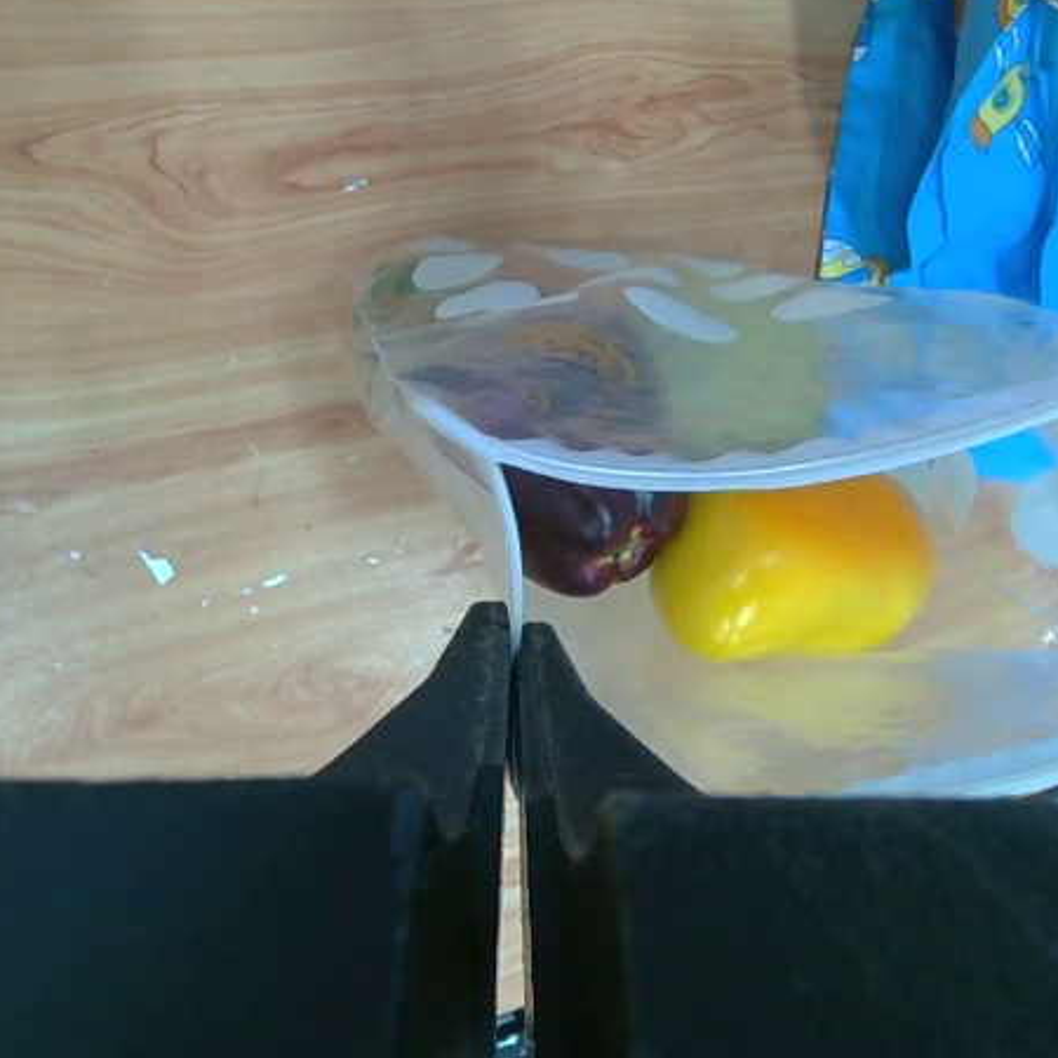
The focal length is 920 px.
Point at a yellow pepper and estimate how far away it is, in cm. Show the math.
Location: (819, 570)
Endpoints: (651, 587), (934, 556)
Size in pixels = sqrt((934 - 651)^2 + (587 - 556)^2) = 285 px
True size ≈ 8.4 cm
Distance = focal length * true size / size in pixels = 920 * 8.4 / 285 = 27.1 cm
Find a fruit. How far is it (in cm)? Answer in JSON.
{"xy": [588, 537], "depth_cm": 24.6}
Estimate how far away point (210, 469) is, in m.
0.337
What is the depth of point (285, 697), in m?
0.355
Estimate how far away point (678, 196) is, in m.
0.390
